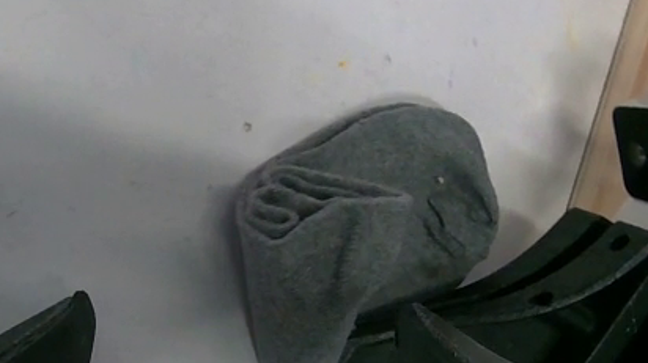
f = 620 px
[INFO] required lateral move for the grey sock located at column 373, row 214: Right.
